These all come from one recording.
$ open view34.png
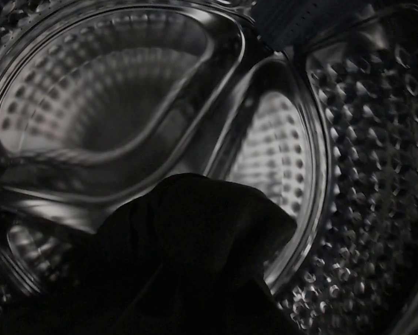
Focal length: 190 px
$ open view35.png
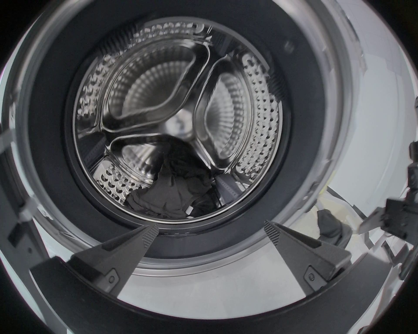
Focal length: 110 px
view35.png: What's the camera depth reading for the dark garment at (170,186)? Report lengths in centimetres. Close to 28.4 cm.
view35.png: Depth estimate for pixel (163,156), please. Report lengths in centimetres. It's 37.2 cm away.
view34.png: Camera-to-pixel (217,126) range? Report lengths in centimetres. Pixel (217,126) sits about 20.5 cm away.
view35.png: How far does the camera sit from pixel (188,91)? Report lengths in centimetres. About 27.0 cm.
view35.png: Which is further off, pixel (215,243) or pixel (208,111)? Pixel (208,111) is more distant.
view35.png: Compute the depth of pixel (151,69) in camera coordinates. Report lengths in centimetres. About 23.1 cm from the camera.
